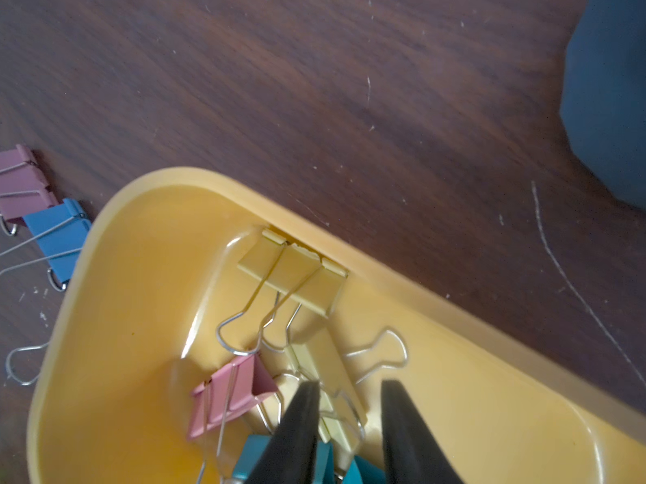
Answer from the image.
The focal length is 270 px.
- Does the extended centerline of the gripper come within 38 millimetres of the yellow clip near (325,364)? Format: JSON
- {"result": true}
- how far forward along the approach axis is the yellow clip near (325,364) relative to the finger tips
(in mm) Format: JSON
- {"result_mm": 37}
